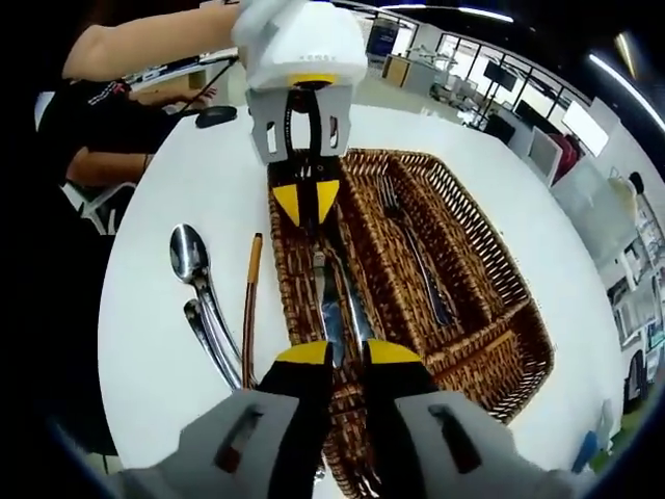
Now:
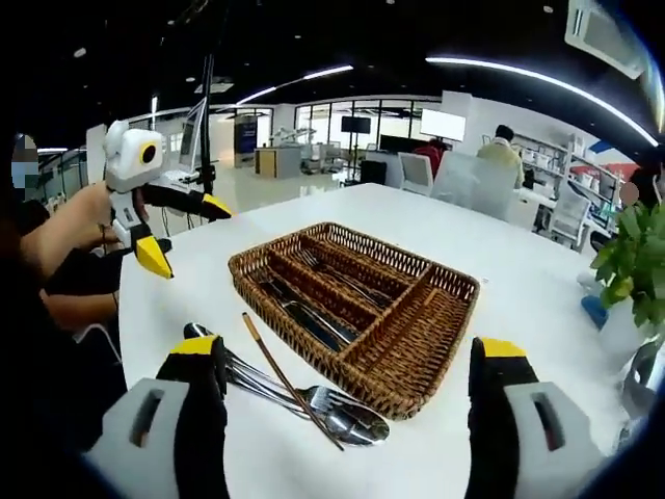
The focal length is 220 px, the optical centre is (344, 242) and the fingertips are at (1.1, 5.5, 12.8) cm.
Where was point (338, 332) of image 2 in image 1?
[358, 329]
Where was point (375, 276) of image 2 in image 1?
[457, 272]
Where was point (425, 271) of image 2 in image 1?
[517, 308]
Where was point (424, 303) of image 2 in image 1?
[487, 346]
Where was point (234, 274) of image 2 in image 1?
[269, 179]
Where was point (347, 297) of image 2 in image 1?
[398, 290]
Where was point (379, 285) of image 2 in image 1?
[454, 288]
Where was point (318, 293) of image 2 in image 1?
[368, 256]
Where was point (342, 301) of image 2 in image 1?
[388, 295]
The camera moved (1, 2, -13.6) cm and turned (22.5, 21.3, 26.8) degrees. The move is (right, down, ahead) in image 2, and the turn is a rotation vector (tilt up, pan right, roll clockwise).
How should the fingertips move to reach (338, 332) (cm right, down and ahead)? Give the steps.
In image 1: (358, 329)
Lens distortion: small
With the camera's turn undone = (358, 329) rotated by (-22.5, -21.3, -26.8) degrees = (343, 453)
Parallax in y = 453 - 332 = 121 px
Pixels from centre = 453 - 242 = 211 px
Depth = (focal length * move down - pixels from centre * move ahead) / parallax = (220 * 2 - 211 * (-13.6)) / 121 = (440 - (-2869.6)) / 121 = 3309.6 / 121 = 27.4 cm
Right of the camera ≈ -0.8 cm
Down from the camera ≈ 11.8 cm
From the fingertips = (right, down, depth) - fingertips = (-0.8, 11.8, 27.4) - (1.1, 5.5, 12.8) = (-1.9, 6.3, 14.6) cm
Between the fingers? no
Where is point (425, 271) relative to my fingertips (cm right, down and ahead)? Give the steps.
In image 1: (517, 308)
Lens distortion: too large to triangulate
Depth by eye ≈ 34.1 cm
Right of the camera ≈ 13.3 cm
Down from the camera ≈ 4.7 cm
From the fingertips = (right, down, depth) - fingertips = (13.3, 4.7, 34.1) - (1.1, 5.5, 12.8) = (12.2, -0.8, 21.3) cm
Between the fingers? no
